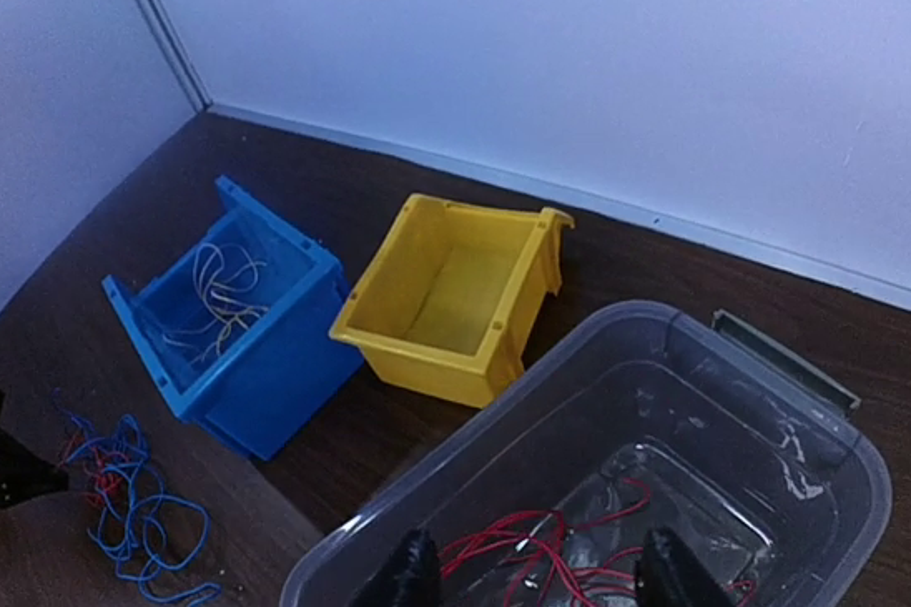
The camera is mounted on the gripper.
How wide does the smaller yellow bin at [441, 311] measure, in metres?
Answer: Something like 0.126 metres.
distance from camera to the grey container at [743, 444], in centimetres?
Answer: Its depth is about 27.3 centimetres.
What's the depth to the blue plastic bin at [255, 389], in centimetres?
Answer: About 35.1 centimetres.
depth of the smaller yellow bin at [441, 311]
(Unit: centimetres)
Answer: Approximately 46.0 centimetres.
